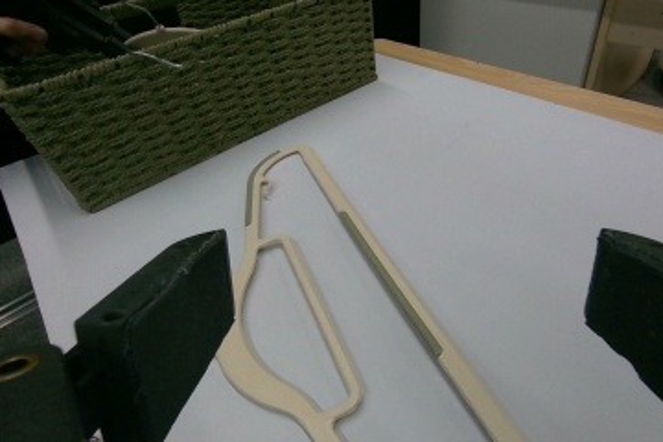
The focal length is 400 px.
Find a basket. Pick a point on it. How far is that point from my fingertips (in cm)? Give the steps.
Where the fingertips would meet: pixel (404, 244), depth ≈ 11.2 cm
Basket: pixel (122, 118), depth ≈ 36.0 cm
Ahead = object depth − fingertip depth = 36.0 − 11.2 = 24.8 cm
Right of the fingertips ≈ -23.6 cm
Down from the fingertips ≈ -9.9 cm
Straight-line distance = √(ahead² + right² + down²) = √(24.8² + (-23.6)² + (-9.9)²) = 35.6 cm
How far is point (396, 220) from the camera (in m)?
0.328
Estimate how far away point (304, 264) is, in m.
0.300
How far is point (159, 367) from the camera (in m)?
0.067
